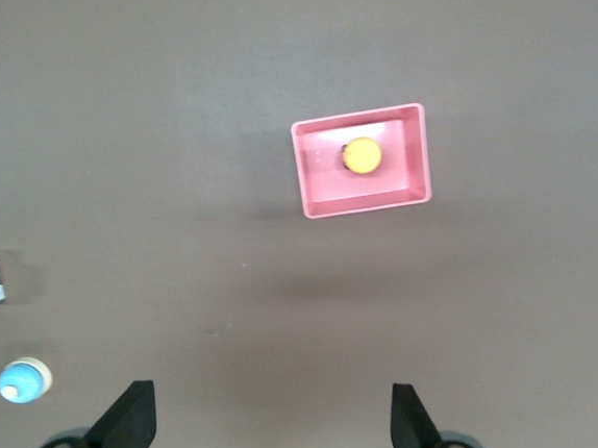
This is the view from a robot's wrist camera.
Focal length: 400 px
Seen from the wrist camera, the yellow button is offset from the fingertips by 8 centimetres to the right.
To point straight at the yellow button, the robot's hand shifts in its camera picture up.
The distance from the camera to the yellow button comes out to 44 centimetres.
